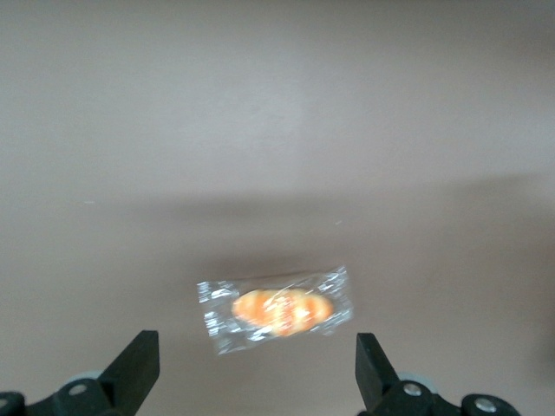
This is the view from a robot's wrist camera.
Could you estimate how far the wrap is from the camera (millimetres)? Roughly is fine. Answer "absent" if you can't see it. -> 462 mm.
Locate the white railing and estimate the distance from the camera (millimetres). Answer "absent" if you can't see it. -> absent
